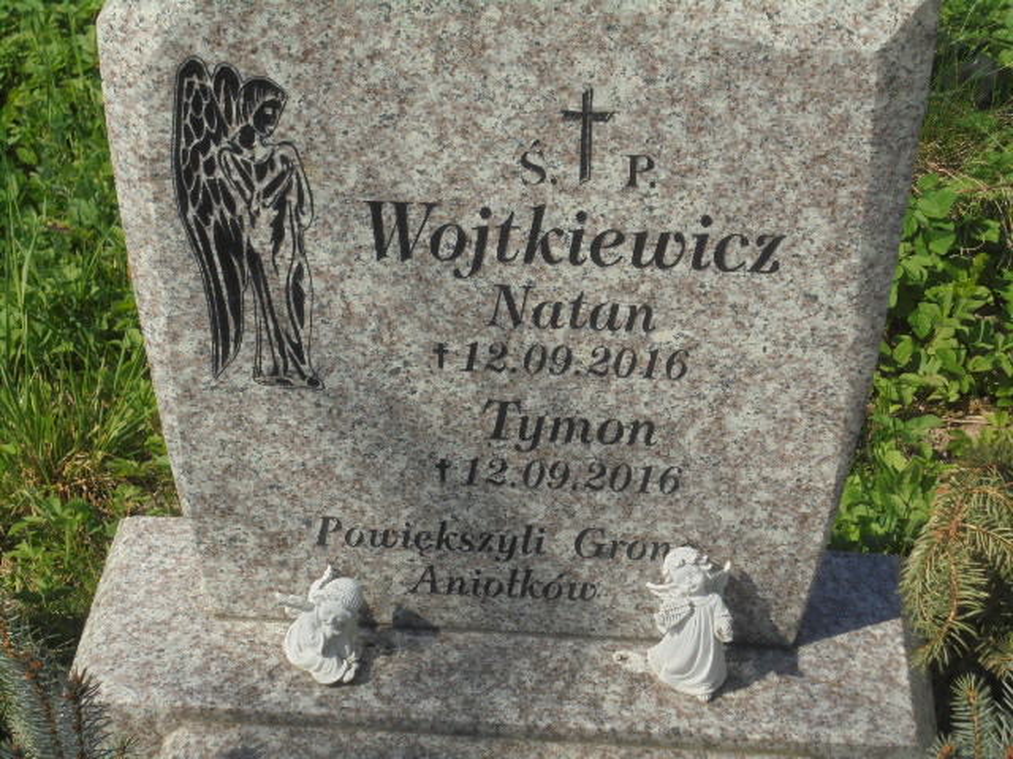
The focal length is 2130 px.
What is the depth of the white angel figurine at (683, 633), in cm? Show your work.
Endpoints: (729, 561), (673, 690)
Real span ≈ 9.5 cm
Apparent span = √((729 - 673)² + (690 - 561)²) = 141 px
Depth = focal length · real span / apparent span = 2130 · 9.5 / 141 = 143.5 cm
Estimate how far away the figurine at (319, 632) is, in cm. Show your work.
Endpoints: (329, 565), (329, 685)
Real span ≈ 8.2 cm
Apparent span = 685 - 565 = 120 px
Depth = focal length · real span / apparent span = 2130 · 8.2 / 120 = 145.6 cm
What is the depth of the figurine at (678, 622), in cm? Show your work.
Endpoints: (730, 561), (675, 691)
Real span ≈ 9.5 cm
Apparent span = √((730 - 675)² + (691 - 561)²) = 141 px
Depth = focal length · real span / apparent span = 2130 · 9.5 / 141 = 143.5 cm
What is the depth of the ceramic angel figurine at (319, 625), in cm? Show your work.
Endpoints: (329, 565), (329, 685)
Real span ≈ 8.2 cm
Apparent span = 685 - 565 = 120 px
Depth = focal length · real span / apparent span = 2130 · 8.2 / 120 = 145.6 cm
